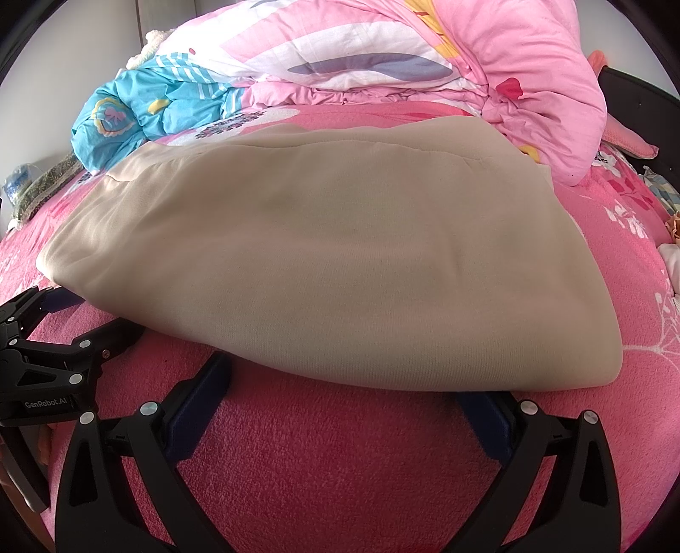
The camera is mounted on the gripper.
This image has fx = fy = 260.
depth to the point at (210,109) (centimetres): 42
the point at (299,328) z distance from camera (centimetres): 8
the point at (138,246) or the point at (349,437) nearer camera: point at (349,437)
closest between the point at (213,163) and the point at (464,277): point at (464,277)
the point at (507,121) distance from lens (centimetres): 28
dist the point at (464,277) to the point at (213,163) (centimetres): 16
